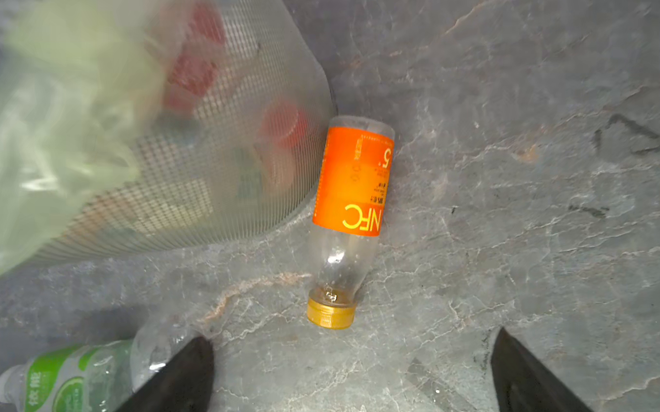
depth to the point at (490,31): 0.283 metres
the point at (428,210) farther than the point at (297,99) by: 0.058 metres
the point at (331,312) camera depth: 0.269 metres
